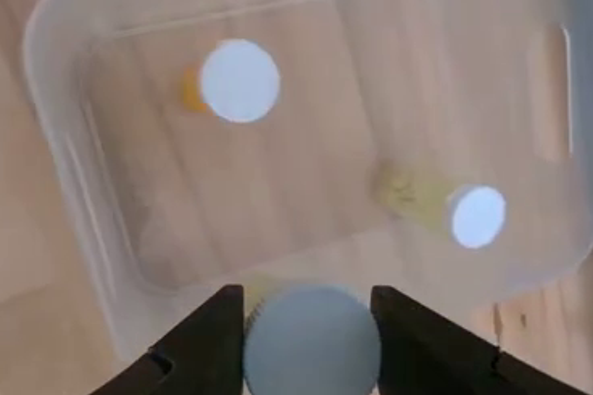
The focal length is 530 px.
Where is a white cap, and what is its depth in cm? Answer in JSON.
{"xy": [240, 81], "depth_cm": 17.1}
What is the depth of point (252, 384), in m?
0.090
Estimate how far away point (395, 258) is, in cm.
28.3
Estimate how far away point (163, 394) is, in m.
0.063
